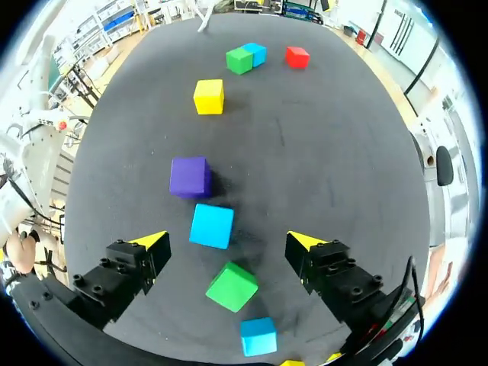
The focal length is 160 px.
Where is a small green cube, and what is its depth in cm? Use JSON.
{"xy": [232, 286], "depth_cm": 10.1}
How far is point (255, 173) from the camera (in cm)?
16.0
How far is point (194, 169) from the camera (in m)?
0.131
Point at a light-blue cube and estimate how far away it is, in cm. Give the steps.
Pixel: (212, 226)
Opposite edges: (192, 222), (232, 230)
Apparent size = √((232 - 192)² + (230 - 222)²) = 41 px
Physical size ≈ 3.1 cm
Distance from the camera = focal length × physical size / apparent size = 160 × 3.1 / 41 = 12.1 cm
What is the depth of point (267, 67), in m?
0.217
